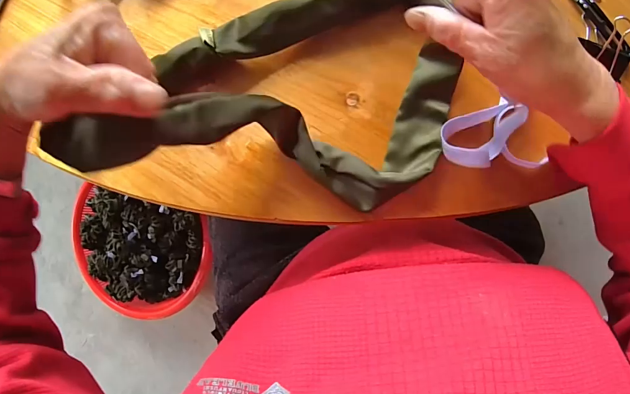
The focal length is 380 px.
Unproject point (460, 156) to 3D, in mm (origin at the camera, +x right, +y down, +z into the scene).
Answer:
(92, -26, 229)

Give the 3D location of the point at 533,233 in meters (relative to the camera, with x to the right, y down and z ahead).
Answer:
(0.308, 0.051, 0.474)

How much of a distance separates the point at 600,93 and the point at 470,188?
11.6 centimetres

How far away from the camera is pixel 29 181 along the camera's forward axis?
105.6cm

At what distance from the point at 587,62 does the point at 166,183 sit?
0.29m

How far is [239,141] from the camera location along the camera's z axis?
26.9 centimetres

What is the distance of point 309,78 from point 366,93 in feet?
0.14

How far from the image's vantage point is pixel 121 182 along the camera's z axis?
27.6 cm

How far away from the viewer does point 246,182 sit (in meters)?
0.27

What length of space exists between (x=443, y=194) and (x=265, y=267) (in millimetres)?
267

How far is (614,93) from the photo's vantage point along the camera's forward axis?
161mm

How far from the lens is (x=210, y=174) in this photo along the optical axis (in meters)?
0.27

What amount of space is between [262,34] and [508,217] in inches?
15.73

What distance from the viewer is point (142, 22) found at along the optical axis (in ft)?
0.90

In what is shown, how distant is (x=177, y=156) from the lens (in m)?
0.27

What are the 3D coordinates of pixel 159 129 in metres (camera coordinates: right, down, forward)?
(-0.081, -0.035, 0.185)

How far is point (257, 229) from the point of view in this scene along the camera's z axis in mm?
472
